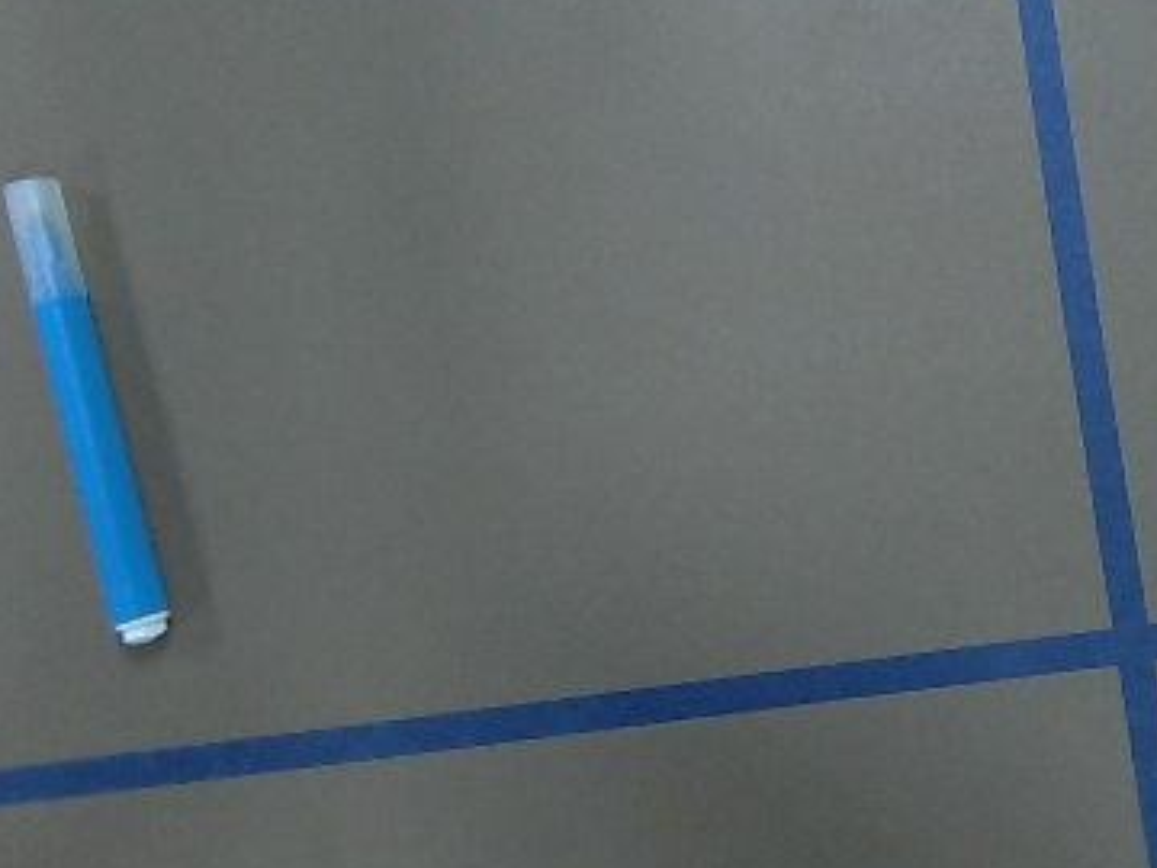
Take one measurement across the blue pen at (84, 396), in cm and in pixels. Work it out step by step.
Physical size ≈ 13.5 cm
Edge pixels: (29, 177), (147, 642)
Size in pixels = √((147 − 29)² + (642 − 177)²) = 480 px
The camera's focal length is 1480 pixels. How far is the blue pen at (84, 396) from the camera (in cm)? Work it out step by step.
Depth = focal length × physical size / size in pixels = 1480 × 13.5 / 480 = 41.6 cm
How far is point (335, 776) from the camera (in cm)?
40.8
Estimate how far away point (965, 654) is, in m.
0.406
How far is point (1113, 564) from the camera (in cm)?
40.8
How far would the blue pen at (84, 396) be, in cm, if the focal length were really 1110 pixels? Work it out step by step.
Depth = focal length × physical size / size in pixels = 1110 × 13.5 / 480 = 31.2 cm
